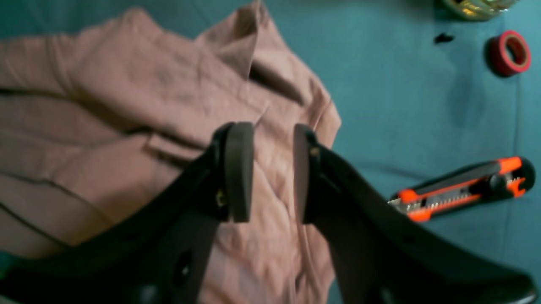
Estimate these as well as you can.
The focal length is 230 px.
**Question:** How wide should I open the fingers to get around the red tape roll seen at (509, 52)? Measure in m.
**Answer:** Approximately 0.043 m.

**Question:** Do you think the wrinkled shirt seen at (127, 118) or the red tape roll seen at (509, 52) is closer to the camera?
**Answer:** Should be the wrinkled shirt.

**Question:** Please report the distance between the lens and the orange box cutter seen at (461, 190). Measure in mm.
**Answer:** The depth is 226 mm.

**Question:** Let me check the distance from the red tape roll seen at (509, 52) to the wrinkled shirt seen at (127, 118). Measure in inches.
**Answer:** It comes to 15.7 in.

